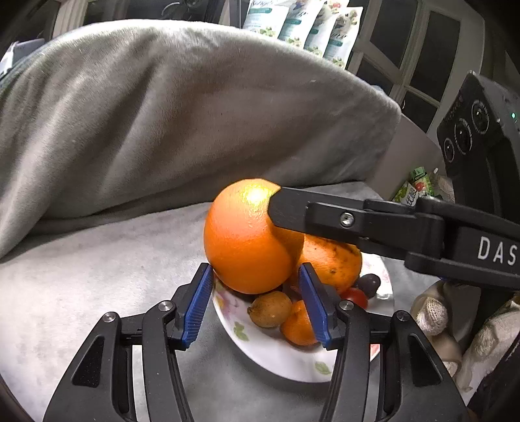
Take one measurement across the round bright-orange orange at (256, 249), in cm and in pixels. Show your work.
Actual span ≈ 6.9 cm
Edge pixels: (226, 187), (275, 287)
Span in pixels = √((275 − 226)² + (287 − 187)²) = 111 px
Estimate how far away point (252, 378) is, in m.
0.111
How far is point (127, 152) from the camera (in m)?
0.137
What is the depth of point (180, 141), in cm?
15.8
